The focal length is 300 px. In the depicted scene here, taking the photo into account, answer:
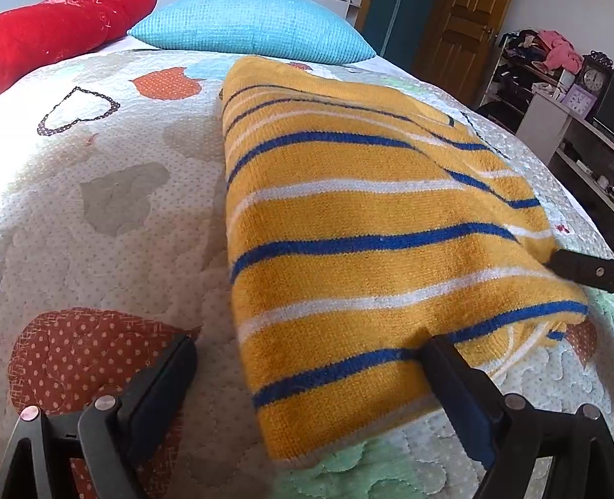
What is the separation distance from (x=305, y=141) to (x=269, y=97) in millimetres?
53

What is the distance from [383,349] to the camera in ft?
0.28

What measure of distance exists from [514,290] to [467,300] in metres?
0.03

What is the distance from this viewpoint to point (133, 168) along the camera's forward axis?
0.18m

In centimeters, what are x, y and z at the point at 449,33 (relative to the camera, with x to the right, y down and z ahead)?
(133.5, -204.5, 210.3)

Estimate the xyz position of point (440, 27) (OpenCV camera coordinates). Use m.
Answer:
(1.304, -2.190, 2.190)

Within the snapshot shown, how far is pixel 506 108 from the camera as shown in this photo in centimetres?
164.7

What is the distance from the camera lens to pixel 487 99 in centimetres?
180.6

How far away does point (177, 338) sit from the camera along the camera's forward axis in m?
0.10

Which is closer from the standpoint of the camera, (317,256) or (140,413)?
(140,413)

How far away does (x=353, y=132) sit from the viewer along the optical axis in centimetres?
12.3

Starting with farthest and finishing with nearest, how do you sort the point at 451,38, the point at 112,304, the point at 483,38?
the point at 451,38
the point at 483,38
the point at 112,304

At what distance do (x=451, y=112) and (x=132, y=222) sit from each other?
18.06 inches

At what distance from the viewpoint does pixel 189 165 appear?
0.19m

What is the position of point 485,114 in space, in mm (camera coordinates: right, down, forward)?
(1361, -1037, 1872)

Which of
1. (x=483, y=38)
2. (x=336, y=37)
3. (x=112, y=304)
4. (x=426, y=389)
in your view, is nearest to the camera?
(x=426, y=389)

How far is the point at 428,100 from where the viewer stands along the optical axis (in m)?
0.42

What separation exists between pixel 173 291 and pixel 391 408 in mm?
98

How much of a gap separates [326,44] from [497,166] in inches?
16.50

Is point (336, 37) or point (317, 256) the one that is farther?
point (336, 37)

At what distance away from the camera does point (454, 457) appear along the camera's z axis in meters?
0.09

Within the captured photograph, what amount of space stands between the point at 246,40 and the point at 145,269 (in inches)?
18.52

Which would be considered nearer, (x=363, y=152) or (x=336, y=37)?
(x=363, y=152)
